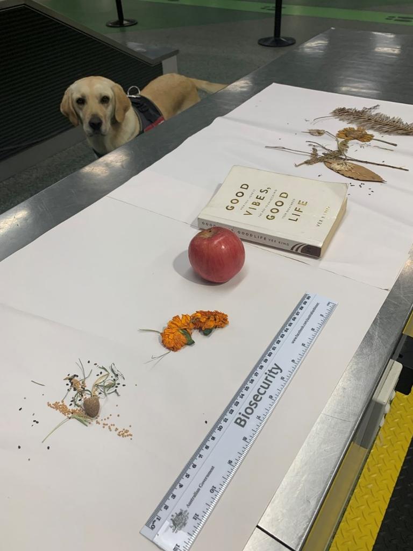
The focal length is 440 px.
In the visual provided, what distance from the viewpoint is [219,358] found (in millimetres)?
639

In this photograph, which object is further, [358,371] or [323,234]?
[323,234]

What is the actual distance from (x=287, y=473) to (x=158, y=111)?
4.79 ft

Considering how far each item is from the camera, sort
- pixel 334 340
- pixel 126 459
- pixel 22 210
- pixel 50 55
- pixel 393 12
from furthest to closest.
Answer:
pixel 393 12, pixel 50 55, pixel 22 210, pixel 334 340, pixel 126 459

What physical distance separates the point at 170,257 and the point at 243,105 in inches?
28.8

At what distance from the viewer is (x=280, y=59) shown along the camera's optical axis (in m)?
1.65

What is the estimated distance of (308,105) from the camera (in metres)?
1.32

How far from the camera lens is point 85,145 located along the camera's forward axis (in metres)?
2.49

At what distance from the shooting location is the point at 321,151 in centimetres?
110

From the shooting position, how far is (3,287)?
78cm

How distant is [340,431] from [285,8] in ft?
16.2

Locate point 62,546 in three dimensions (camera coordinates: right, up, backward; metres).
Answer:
(-0.15, -0.29, -0.47)

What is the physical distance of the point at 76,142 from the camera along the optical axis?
8.21ft

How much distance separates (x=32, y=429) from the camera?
1.86ft

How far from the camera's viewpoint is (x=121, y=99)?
1563 millimetres

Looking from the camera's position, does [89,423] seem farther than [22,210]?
No

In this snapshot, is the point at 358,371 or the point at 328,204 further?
the point at 328,204

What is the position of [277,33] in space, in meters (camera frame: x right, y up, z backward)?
(0.59, 1.99, -3.63)

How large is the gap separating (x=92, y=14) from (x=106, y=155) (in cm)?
441

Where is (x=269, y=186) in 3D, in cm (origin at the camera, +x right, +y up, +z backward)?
(13, 18, -91)

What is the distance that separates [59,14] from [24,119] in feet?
1.66

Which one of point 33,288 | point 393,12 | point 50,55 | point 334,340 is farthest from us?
point 393,12

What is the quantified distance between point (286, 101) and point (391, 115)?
0.31 m
